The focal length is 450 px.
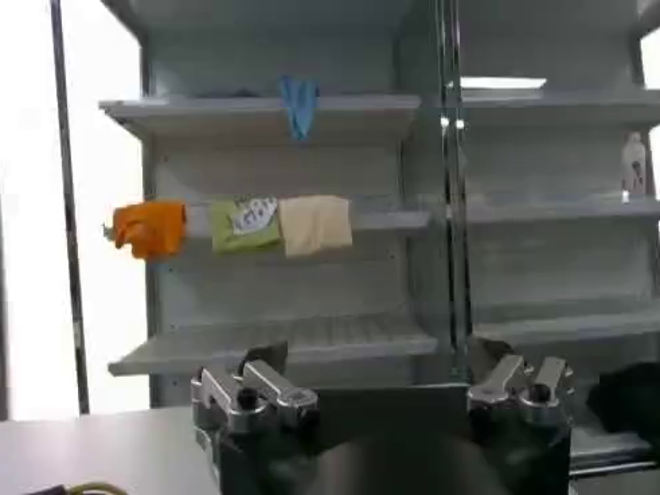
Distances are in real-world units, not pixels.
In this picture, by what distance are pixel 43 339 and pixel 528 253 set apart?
1.92m

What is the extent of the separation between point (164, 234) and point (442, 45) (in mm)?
877

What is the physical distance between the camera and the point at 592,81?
4.748 ft

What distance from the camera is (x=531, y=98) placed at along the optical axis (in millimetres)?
1264

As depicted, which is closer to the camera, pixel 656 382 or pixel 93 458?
pixel 93 458

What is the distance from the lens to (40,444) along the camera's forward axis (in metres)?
0.60

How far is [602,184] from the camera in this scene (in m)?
1.55

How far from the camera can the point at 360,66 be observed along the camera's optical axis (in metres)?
1.65

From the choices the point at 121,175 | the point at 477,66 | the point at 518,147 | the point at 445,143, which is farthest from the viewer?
the point at 121,175

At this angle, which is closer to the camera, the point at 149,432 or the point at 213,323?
the point at 149,432

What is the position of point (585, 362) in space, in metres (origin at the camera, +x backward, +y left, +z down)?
(-1.597, -0.969, 0.436)

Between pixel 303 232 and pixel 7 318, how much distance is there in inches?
54.53

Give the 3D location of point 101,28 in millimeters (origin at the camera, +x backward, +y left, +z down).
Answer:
(-1817, 885, -849)

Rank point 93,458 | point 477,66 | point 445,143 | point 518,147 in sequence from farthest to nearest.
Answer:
point 518,147 → point 477,66 → point 445,143 → point 93,458

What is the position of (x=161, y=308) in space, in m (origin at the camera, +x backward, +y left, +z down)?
(-1.609, 0.585, 0.215)

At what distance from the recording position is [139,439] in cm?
59.7

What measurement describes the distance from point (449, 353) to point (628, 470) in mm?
616

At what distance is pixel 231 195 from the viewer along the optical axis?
64.28 inches

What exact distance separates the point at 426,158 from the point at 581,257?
31.86 inches

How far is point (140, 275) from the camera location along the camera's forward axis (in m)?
1.81

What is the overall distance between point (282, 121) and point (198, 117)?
0.794 feet

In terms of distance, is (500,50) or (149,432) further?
(500,50)

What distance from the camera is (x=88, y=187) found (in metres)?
1.83
